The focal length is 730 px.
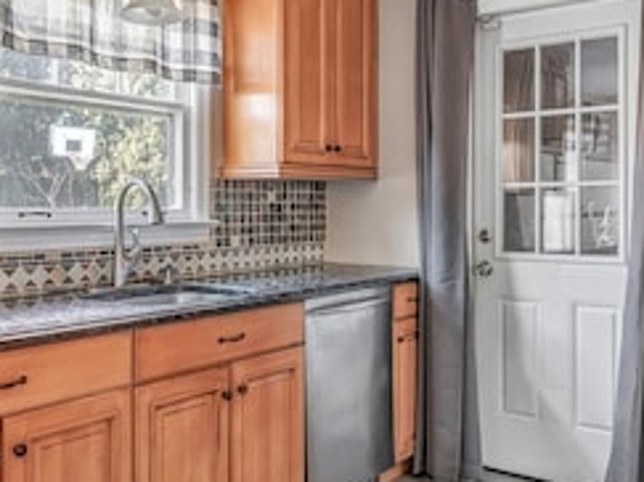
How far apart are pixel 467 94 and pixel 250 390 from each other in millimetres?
1689

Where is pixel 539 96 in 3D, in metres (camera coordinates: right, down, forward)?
(0.95, -0.63, 3.23)

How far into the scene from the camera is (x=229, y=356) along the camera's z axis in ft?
7.76

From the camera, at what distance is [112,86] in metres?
2.78

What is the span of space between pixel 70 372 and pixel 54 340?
0.36 ft

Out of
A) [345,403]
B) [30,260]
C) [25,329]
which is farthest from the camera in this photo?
[345,403]

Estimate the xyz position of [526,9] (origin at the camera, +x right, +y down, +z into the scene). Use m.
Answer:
(0.89, -1.02, 3.23)

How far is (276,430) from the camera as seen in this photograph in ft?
8.49

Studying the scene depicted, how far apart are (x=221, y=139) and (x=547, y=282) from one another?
155cm

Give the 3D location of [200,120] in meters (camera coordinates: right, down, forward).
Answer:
(-0.52, -0.52, 3.11)

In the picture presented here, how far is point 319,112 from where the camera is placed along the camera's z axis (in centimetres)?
323

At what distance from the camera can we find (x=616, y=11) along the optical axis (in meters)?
3.04

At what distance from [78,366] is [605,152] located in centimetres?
228

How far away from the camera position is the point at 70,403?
188cm

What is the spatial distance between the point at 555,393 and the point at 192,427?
1.70 metres

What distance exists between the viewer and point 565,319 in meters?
3.18

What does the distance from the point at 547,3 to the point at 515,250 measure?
108 cm

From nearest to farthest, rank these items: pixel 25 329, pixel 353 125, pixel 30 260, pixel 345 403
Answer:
pixel 25 329 < pixel 30 260 < pixel 345 403 < pixel 353 125

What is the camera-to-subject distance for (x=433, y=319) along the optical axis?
334 cm

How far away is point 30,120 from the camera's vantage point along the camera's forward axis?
8.28ft

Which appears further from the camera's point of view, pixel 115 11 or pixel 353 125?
pixel 353 125

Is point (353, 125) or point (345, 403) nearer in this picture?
point (345, 403)
